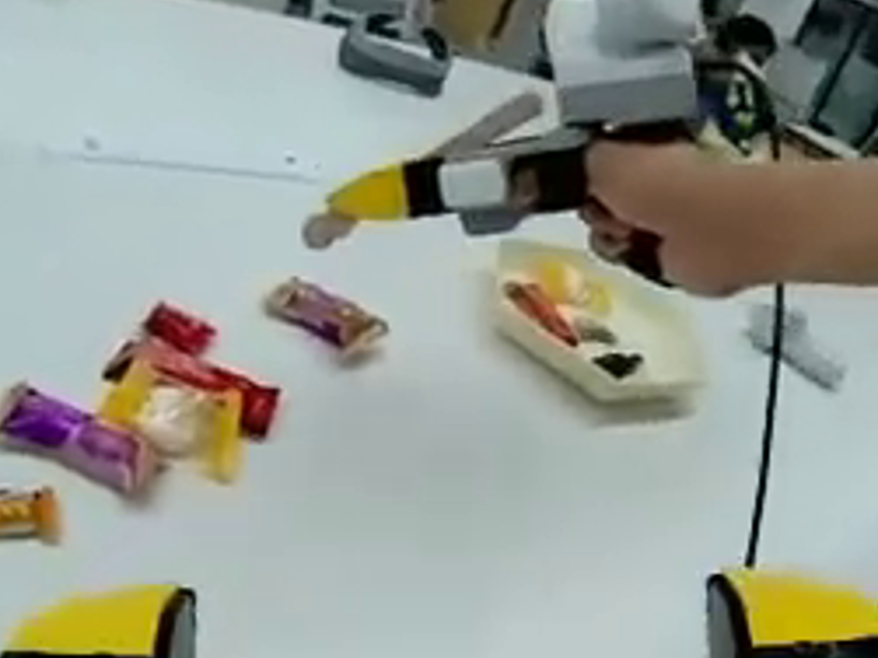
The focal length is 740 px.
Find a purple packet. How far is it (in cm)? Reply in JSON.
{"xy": [33, 421], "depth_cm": 30.2}
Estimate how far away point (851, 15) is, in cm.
504.4
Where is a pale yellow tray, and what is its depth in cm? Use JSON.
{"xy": [645, 316], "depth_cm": 67.9}
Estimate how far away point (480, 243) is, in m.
0.71
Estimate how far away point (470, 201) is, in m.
0.34
